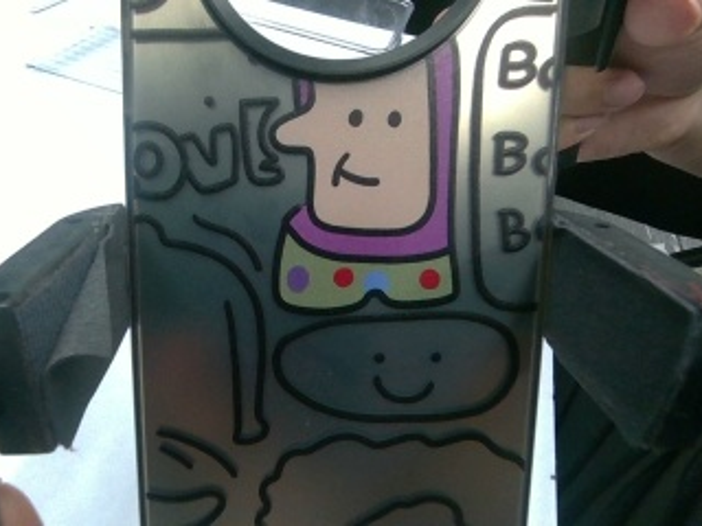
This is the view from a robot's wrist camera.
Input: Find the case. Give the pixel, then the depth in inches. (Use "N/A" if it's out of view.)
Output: (341, 272), 3.4 inches
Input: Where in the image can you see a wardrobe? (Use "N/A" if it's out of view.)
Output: N/A
